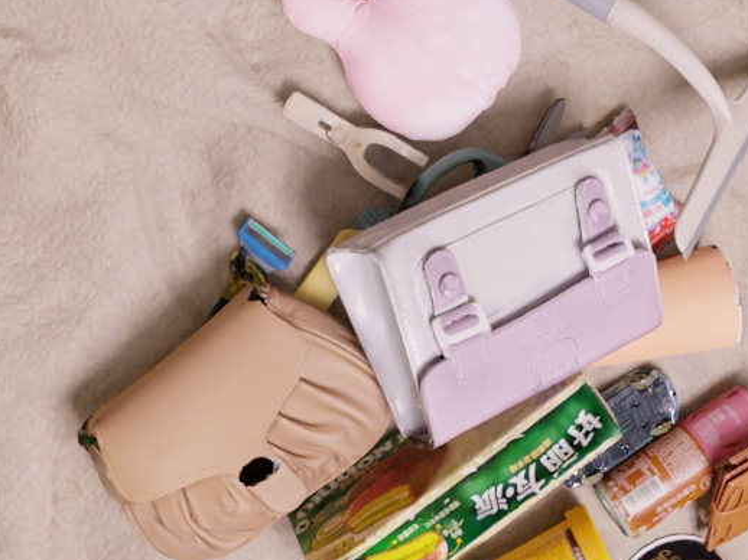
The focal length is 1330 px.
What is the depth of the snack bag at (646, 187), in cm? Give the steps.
Opposite edges: (610, 114), (673, 238)
True size ≈ 10.1 cm
Apparent size = √((673 − 610)² + (238 − 114)²) = 139 px
Depth = focal length × true size / apparent size = 1330 × 10.1 / 139 = 96.6 cm
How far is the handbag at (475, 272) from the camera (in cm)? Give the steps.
Opposite edges: (364, 355), (645, 225)
True size ≈ 20.3 cm
Apparent size = √((645 − 364)² + (355 − 225)²) = 310 px
Depth = focal length × true size / apparent size = 1330 × 20.3 / 310 = 87.1 cm
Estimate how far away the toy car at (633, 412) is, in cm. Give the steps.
Opposite edges: (565, 483), (679, 403)
True size ≈ 10.9 cm
Apparent size = √((679 − 565)² + (483 − 403)²) = 139 px
Depth = focal length × true size / apparent size = 1330 × 10.9 / 139 = 104.3 cm
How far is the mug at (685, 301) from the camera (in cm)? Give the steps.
Opposite edges: (591, 366), (739, 342)
True size ≈ 11.1 cm
Apparent size = √((739 − 591)² + (366 − 342)²) = 150 px
Depth = focal length × true size / apparent size = 1330 × 11.1 / 150 = 98.4 cm
